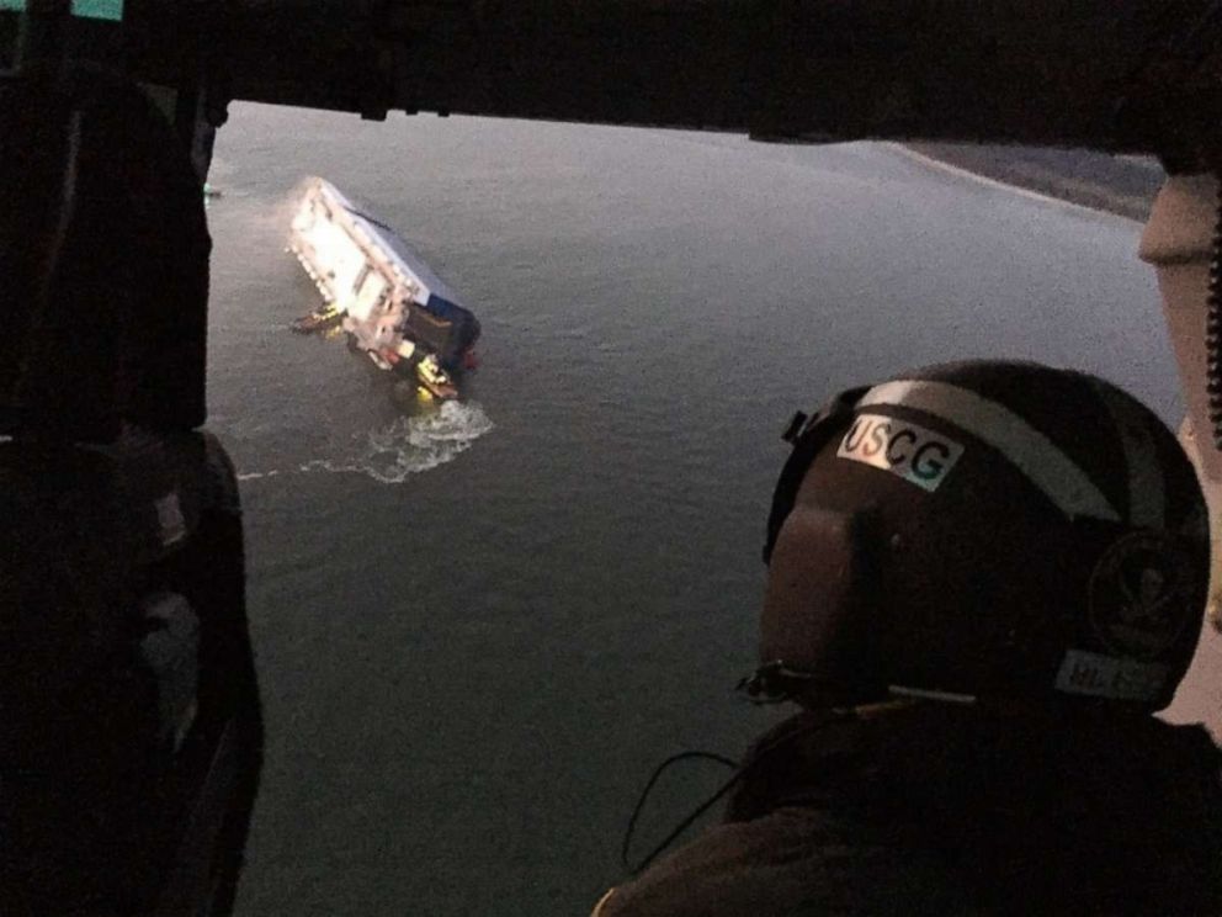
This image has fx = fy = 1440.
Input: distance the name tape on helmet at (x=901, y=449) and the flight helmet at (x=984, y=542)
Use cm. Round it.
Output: Just about 8 centimeters.
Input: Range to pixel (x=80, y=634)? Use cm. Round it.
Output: It's about 92 centimeters away.
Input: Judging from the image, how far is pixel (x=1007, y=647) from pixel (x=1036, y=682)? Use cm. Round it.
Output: About 3 centimeters.
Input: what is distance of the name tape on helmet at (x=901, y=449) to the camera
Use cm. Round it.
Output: That's 92 centimeters.
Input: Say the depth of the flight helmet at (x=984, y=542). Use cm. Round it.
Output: 88 centimeters from the camera.
